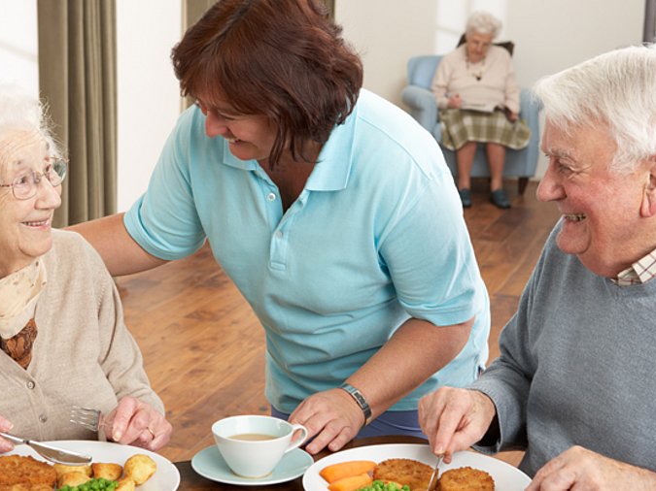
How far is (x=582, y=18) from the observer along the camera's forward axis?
8.38m

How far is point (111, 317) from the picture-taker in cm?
177

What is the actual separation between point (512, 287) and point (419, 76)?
11.0 ft

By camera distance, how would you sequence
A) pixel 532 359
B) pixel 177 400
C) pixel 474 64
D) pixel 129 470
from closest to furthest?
pixel 129 470 → pixel 532 359 → pixel 177 400 → pixel 474 64

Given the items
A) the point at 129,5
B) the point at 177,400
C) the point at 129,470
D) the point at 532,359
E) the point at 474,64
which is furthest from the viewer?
the point at 474,64

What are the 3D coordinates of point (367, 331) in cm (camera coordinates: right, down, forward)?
(7, 15, 184)

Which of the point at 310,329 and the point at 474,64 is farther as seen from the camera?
the point at 474,64

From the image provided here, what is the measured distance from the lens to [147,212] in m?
1.98

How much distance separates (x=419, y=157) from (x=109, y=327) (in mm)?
602

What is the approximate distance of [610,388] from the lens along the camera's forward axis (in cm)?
144

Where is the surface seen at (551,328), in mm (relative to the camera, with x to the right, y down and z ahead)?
(331, 123, 1543)

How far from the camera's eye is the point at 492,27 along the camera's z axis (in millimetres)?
7652

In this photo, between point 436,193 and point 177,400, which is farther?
point 177,400

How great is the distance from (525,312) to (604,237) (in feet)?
0.90

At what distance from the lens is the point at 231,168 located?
1820 mm

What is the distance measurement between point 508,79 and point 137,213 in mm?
6083

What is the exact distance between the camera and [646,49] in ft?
4.63

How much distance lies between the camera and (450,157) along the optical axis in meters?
7.90

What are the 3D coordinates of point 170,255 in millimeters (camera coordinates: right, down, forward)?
(-309, 20, 2015)

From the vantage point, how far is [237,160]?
5.87ft

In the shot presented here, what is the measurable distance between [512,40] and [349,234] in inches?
282

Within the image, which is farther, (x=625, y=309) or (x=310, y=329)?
(x=310, y=329)

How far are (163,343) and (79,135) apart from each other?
1.18 metres
